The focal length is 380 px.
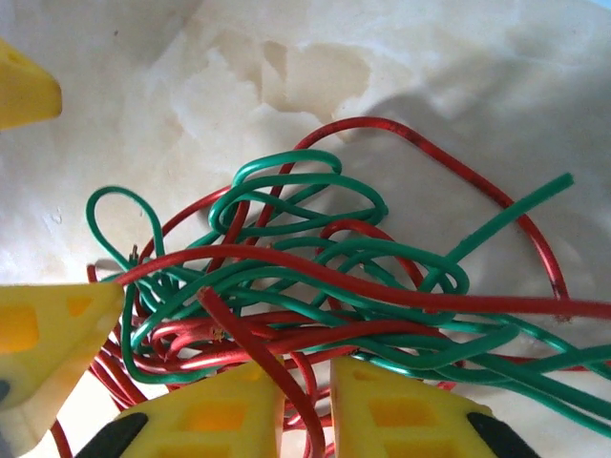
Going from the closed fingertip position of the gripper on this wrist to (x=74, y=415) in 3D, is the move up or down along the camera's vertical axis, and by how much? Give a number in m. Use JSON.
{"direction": "down", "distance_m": 0.048}

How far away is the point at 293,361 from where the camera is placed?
113mm

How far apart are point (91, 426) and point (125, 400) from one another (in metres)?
0.044

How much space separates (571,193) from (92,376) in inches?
7.64

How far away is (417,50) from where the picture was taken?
0.372ft

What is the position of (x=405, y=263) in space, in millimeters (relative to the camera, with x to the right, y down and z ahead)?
(30, 9, 112)

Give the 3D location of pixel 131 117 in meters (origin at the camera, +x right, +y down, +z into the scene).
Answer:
(-0.070, -0.046, 0.150)

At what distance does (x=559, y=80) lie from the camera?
102 mm

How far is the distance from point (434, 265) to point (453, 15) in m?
0.076

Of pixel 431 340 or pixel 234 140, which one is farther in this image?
pixel 234 140

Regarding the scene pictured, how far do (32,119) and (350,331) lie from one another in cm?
14.0

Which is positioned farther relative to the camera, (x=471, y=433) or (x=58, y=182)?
(x=58, y=182)

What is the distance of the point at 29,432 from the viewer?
0.074 m

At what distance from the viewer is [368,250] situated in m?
0.099

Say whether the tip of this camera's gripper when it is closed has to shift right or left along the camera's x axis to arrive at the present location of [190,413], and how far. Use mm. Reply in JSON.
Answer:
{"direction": "left", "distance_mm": 21}

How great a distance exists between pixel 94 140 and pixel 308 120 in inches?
3.76

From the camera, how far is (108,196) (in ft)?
0.512

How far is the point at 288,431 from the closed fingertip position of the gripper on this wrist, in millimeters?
55

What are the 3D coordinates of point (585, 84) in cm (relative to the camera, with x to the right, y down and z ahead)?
(7.5, -4.0, 10.0)

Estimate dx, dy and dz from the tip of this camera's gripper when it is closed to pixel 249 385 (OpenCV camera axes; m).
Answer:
(-0.012, -0.005, -0.019)

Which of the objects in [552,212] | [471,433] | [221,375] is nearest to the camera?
[471,433]

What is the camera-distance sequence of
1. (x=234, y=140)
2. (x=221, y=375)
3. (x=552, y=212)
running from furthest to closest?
(x=234, y=140) > (x=552, y=212) > (x=221, y=375)

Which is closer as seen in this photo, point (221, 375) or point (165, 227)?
point (221, 375)

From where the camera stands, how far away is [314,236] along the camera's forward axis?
4.89 inches

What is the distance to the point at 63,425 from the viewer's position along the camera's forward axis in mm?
173

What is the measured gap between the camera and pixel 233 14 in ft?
0.436

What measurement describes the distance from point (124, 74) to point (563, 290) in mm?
171
